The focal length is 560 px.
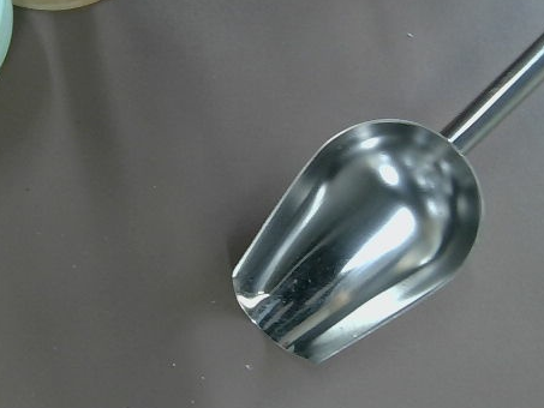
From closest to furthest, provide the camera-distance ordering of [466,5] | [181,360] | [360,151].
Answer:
1. [360,151]
2. [181,360]
3. [466,5]

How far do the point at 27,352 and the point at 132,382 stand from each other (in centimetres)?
6.6

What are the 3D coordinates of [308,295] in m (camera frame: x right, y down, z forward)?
(0.020, 0.052, 0.314)

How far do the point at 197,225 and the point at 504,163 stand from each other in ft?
0.619

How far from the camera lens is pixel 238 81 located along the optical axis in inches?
13.40

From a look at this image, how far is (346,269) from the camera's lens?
31.1cm

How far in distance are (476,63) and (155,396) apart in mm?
279

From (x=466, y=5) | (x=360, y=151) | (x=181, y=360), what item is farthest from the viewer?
(x=466, y=5)

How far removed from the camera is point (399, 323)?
332mm

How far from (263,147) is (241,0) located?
9.3 cm

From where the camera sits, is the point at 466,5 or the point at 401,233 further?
the point at 466,5

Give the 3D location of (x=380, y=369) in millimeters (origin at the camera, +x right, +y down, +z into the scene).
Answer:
(63, 97, 330)

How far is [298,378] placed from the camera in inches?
12.91

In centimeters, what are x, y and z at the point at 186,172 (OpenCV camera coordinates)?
(-5.2, -1.9, 33.5)

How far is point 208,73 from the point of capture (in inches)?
13.39

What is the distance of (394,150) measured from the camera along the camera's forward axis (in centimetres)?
30.1

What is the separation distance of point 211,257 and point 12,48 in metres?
0.179

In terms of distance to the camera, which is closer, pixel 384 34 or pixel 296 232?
pixel 296 232

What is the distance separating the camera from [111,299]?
328 millimetres

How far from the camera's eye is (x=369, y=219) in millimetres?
309

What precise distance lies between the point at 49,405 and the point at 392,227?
0.224 meters

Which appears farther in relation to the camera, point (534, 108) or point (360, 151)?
point (534, 108)

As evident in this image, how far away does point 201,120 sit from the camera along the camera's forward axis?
1.108 feet
